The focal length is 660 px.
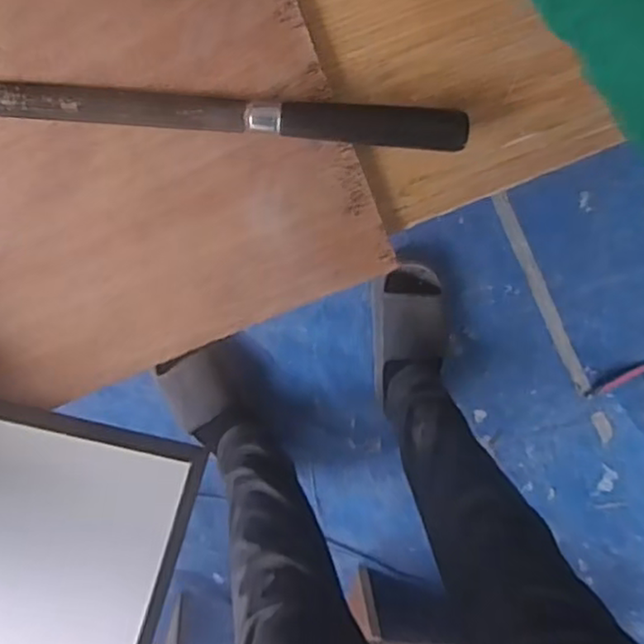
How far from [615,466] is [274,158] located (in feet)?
3.482

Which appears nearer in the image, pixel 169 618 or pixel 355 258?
pixel 355 258

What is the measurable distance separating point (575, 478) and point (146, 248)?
1043 mm

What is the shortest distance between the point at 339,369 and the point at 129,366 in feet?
2.383

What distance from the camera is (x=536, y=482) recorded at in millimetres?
1224

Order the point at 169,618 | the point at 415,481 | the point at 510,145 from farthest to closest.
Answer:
the point at 169,618 → the point at 415,481 → the point at 510,145

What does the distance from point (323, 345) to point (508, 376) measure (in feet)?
1.048

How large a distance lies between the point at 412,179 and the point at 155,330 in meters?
0.187

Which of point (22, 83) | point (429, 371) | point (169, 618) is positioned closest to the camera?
point (22, 83)

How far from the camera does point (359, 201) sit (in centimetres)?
39.9

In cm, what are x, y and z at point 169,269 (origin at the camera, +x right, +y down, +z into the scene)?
(-9.4, -3.6, 40.0)

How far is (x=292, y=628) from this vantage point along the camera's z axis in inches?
28.00

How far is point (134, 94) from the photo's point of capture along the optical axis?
0.358 meters

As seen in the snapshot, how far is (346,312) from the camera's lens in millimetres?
1101

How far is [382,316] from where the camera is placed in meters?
1.052

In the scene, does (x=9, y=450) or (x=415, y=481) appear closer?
(x=9, y=450)

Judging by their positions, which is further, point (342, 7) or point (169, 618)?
point (169, 618)

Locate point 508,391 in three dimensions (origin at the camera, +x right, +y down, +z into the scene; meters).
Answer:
(0.312, 0.099, 1.178)

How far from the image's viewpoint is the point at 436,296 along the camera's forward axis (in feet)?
3.457

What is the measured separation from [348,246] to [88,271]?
6.25 inches

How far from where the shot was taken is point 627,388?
120.3 centimetres

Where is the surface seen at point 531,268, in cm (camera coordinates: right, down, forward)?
(34.2, -10.2, 110.0)

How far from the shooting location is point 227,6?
0.350 meters
